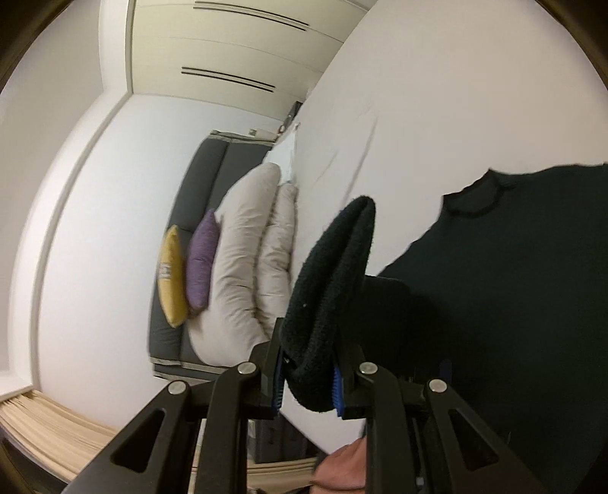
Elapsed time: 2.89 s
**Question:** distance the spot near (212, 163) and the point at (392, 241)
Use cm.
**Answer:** 180.5 centimetres

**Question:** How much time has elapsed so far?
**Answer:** The elapsed time is 2.89 s.

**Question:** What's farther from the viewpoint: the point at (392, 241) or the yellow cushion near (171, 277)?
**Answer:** the yellow cushion near (171, 277)

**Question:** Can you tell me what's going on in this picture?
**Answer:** A two-fingered gripper is holding part of a dark garment laid out on a pale surface in a room, with bedding and cushions in the background.

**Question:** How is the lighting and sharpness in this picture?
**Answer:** Soft indoor light, slightly blurry

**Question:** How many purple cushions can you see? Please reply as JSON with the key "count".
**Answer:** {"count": 1}

